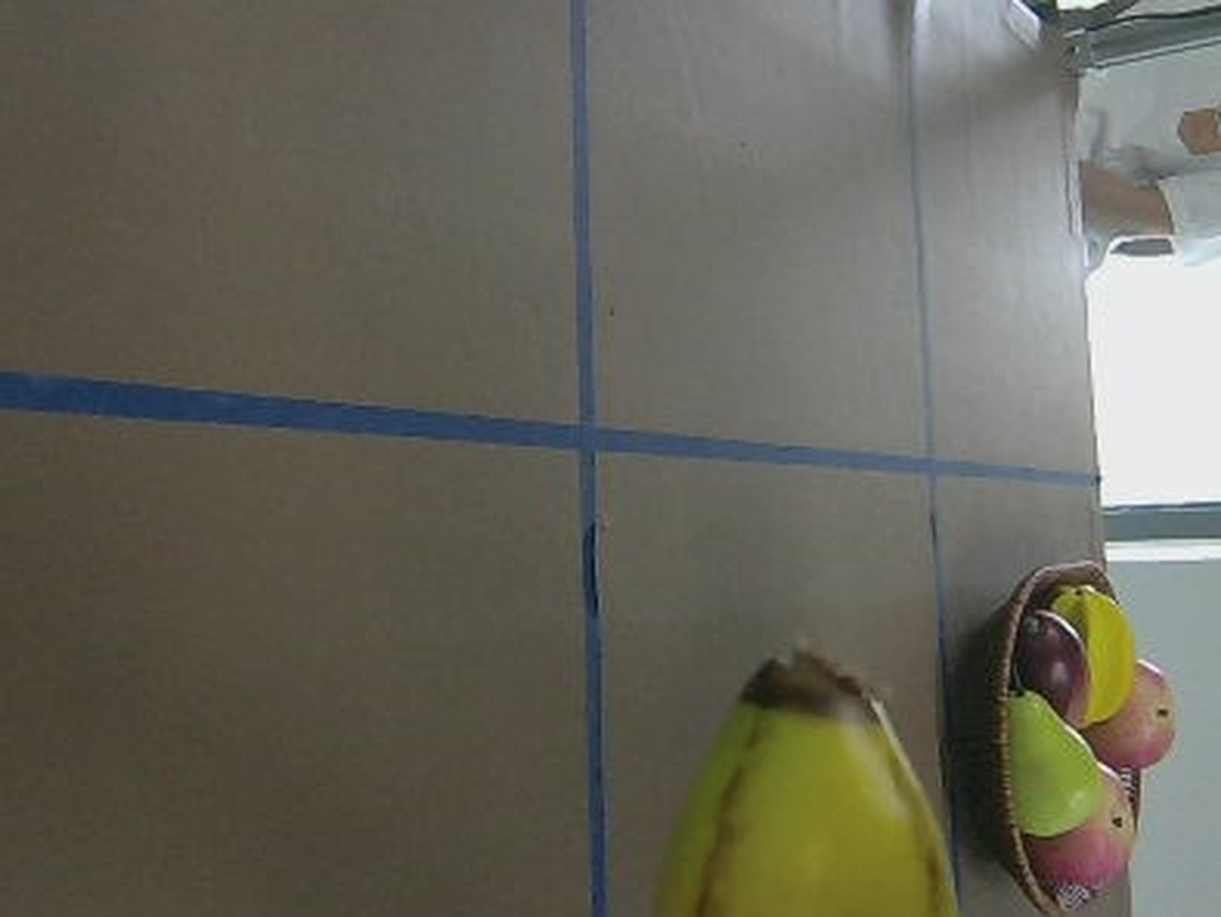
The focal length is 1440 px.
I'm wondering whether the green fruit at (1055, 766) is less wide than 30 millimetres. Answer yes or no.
no
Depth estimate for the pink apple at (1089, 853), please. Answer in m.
About 0.930 metres from the camera.
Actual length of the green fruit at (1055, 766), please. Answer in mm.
close to 79 millimetres
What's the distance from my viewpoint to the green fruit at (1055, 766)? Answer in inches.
Around 34.9 inches.
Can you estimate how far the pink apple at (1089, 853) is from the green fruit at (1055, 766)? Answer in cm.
My estimate is 8.9 centimetres.
